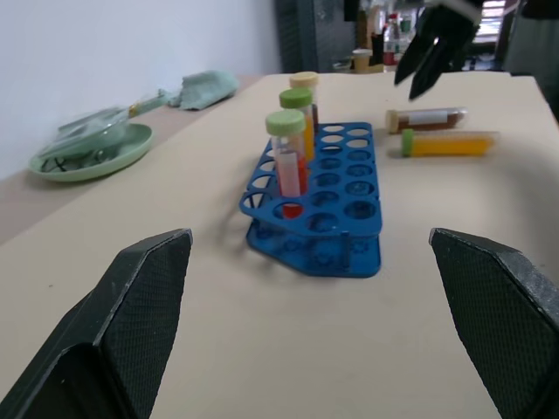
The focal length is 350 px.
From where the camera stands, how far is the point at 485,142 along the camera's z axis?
42.0cm

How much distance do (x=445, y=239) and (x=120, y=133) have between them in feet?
1.845

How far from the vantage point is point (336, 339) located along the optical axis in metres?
0.238

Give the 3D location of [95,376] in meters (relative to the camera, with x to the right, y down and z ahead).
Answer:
(-0.031, 0.028, 0.058)

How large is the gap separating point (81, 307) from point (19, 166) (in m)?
0.664

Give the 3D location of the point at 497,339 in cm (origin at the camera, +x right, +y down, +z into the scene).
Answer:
(4.5, 2.6, 6.9)

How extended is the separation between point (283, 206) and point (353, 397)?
0.173m

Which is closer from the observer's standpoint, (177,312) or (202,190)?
(177,312)

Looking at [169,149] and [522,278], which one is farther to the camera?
[169,149]

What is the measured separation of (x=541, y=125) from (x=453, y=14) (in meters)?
0.224

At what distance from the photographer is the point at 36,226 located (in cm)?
42.6

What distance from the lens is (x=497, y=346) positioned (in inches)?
2.73

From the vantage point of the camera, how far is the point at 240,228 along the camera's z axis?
36.4 cm

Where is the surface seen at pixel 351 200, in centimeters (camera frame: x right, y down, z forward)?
(6.5, -1.2, 30.4)

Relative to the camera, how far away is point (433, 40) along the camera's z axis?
0.415 meters

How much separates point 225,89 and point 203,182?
0.384 metres

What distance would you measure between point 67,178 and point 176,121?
0.866 ft

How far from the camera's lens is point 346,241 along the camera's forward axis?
27.7cm

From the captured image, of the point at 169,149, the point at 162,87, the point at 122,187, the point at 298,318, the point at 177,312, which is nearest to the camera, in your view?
the point at 177,312

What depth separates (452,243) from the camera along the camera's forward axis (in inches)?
3.46

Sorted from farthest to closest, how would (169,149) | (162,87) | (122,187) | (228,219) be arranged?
(162,87), (169,149), (122,187), (228,219)

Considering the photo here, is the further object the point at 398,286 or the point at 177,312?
the point at 398,286

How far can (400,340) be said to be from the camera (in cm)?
23.1
